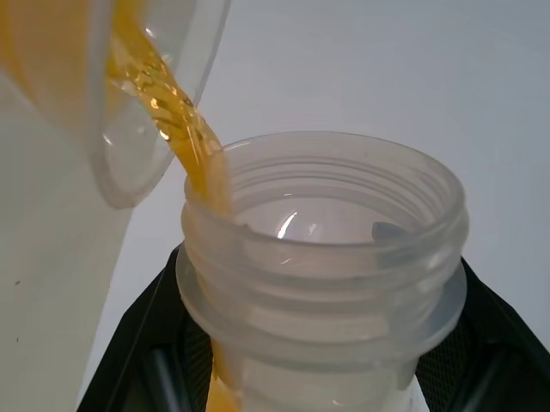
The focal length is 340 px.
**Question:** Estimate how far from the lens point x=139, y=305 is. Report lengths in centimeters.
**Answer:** 6.7 centimeters

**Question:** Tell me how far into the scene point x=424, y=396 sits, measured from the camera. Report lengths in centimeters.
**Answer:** 7.7 centimeters

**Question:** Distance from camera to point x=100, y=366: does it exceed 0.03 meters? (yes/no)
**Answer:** yes

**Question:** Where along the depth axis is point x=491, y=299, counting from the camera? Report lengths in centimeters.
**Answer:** 7.0 centimeters

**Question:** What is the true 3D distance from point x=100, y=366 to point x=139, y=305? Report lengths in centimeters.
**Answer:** 1.2 centimeters

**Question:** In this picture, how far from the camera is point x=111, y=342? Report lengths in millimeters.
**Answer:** 63 millimeters

